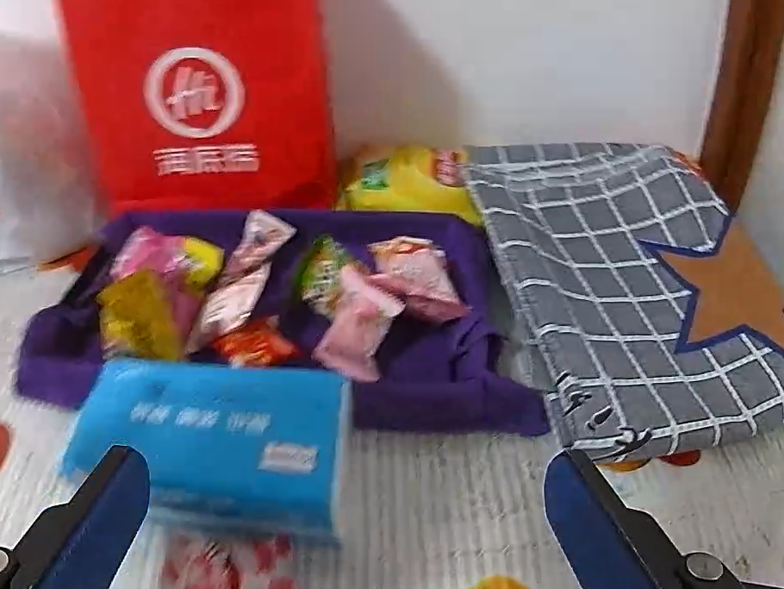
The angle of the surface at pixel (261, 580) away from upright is 50°.
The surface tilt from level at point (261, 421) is 4°.
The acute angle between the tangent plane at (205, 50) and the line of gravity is 4°.
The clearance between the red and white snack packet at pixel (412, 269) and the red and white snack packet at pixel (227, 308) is 7.7 centimeters.
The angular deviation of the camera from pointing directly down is 52°.
